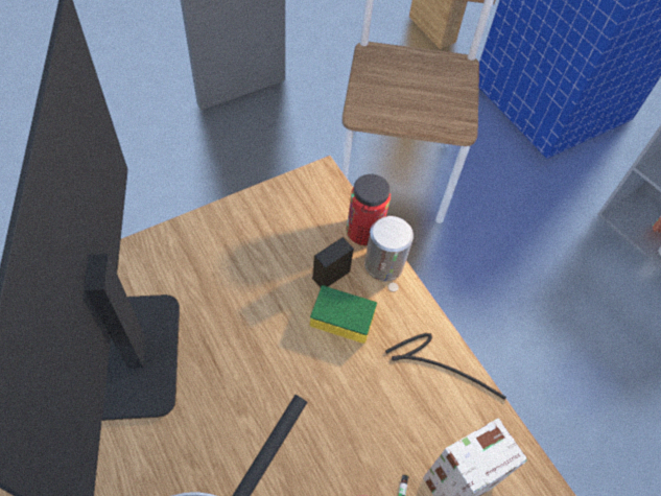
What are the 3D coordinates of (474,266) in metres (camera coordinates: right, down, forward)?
(0.522, 0.068, 2.325)

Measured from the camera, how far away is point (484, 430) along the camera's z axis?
862mm

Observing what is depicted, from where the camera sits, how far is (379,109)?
208.6 cm

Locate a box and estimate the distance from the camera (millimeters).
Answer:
(473, 466), 835 millimeters

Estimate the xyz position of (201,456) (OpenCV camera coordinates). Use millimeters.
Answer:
(-201, 325, 982)

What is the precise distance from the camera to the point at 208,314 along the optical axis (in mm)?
1113

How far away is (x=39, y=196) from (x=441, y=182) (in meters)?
2.016

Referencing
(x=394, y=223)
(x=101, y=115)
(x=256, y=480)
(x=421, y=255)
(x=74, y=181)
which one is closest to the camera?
(x=74, y=181)

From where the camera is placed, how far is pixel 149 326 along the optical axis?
3.556 ft

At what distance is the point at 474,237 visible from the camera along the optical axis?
239.4 centimetres

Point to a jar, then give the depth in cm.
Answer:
[367, 206], 110.7 cm

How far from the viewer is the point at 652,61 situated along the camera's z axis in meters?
2.411

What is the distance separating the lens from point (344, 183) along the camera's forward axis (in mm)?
1289

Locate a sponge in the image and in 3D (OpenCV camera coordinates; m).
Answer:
(343,313), at (0.021, 0.112, 1.087)

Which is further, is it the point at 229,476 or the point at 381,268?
the point at 381,268

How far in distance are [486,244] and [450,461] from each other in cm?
161.5

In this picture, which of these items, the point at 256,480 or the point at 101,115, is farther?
the point at 101,115

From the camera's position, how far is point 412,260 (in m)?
2.323

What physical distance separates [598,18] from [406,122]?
2.393 ft

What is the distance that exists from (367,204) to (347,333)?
225mm
